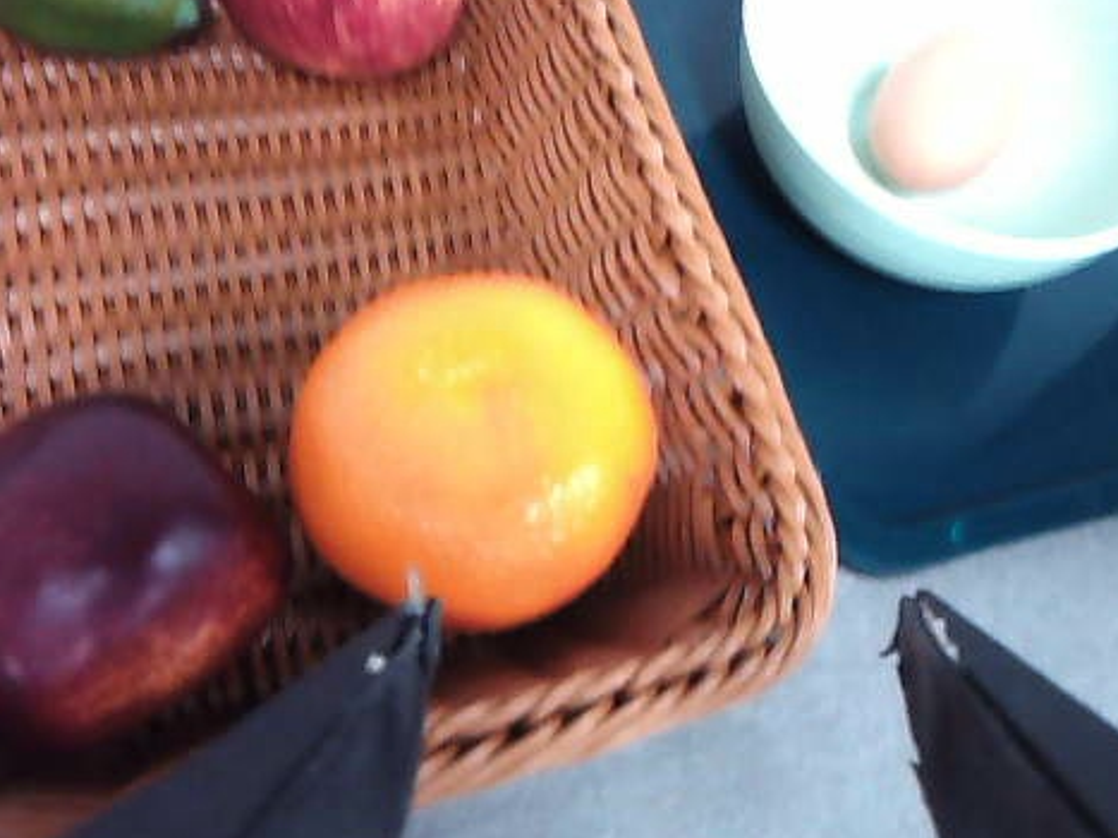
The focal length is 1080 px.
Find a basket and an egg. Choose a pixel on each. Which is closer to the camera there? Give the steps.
Basket: at (156, 226), depth ~ 28.5 cm
Egg: at (949, 104), depth ~ 35.7 cm
Comparison: 28.5 < 35.7
Closer: basket
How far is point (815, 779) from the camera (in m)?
0.271
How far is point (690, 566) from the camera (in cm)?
24.8
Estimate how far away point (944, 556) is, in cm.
30.1
